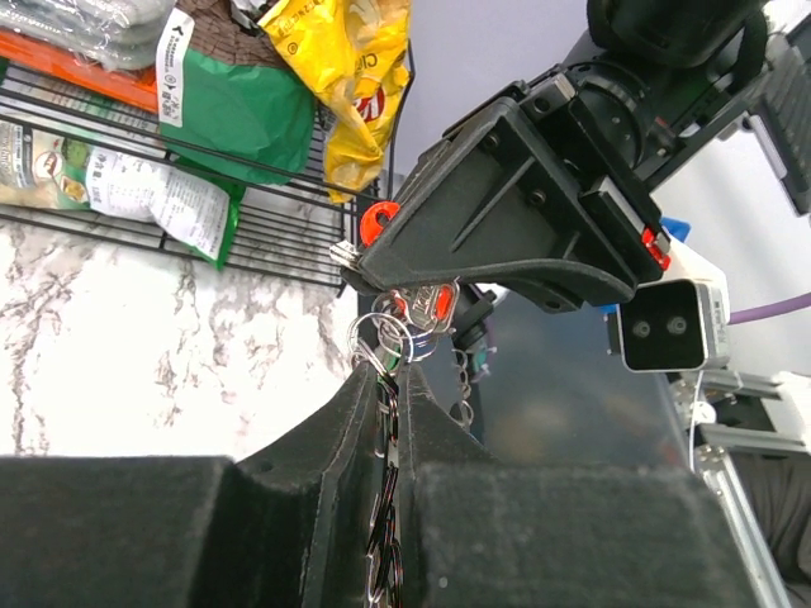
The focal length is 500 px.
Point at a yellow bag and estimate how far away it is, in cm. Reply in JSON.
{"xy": [345, 47], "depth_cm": 41.9}
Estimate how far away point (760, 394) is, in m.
0.898
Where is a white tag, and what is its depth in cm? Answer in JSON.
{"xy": [179, 31], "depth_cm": 36.8}
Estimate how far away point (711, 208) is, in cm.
241.7
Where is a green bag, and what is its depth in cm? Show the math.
Pixel: (232, 100)
Endpoints: (158, 59), (313, 100)
Size in the image = sqrt((313 - 158)**2 + (100 - 59)**2) = 160 px
Real size ~ 12.6 cm
Distance = focal length * real size / size in the image = 500 * 12.6 / 160 = 39.4 cm
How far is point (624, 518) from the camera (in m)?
0.032
